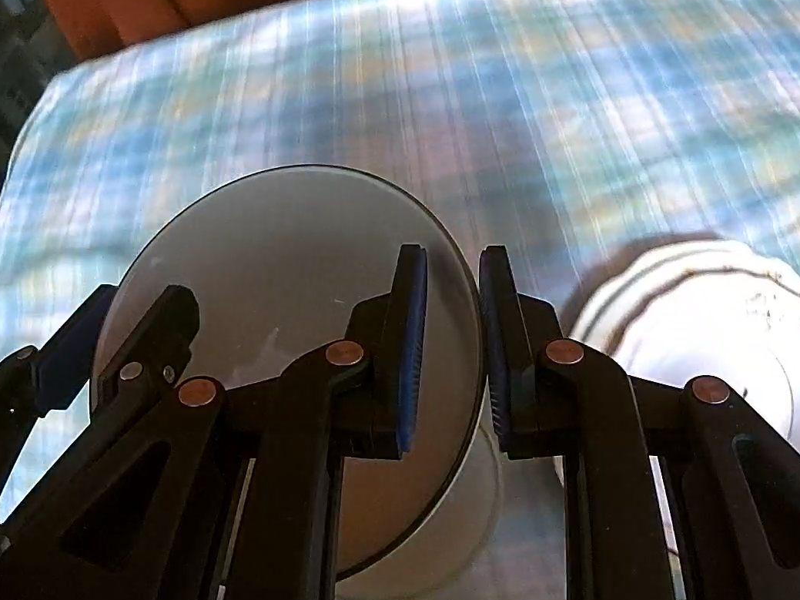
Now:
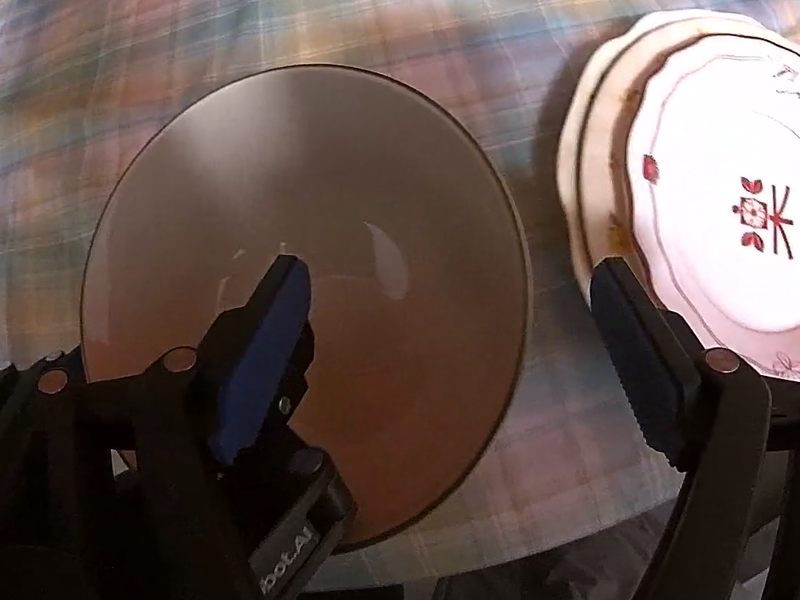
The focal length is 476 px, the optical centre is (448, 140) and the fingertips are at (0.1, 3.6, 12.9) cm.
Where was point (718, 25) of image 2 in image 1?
[706, 259]
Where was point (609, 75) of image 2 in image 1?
[601, 316]
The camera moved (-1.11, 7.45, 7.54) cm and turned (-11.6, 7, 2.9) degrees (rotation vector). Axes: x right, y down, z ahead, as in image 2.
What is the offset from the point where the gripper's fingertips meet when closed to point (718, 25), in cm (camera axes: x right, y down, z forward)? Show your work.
Same point in image 1: (706, 259)
Lens distortion: too large to triangulate
Depth by eye ≈ 22.0 cm
Right of the camera ≈ 14.5 cm
Down from the camera ≈ -6.2 cm
Offset = (right, down, depth) - fingertips = (14.5, -6.2, 22.0) - (0.1, 3.6, 12.9) = (14.4, -9.8, 9.1) cm
Between the fingers? no
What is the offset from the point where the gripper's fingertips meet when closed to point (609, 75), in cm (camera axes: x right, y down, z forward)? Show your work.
Same point in image 1: (601, 316)
Lens distortion: too large to triangulate
Depth by eye ≈ 20.5 cm
Right of the camera ≈ 7.3 cm
Down from the camera ≈ -2.9 cm
Offset = (right, down, depth) - fingertips = (7.3, -2.9, 20.5) - (0.1, 3.6, 12.9) = (7.2, -6.5, 7.6) cm
Between the fingers? no
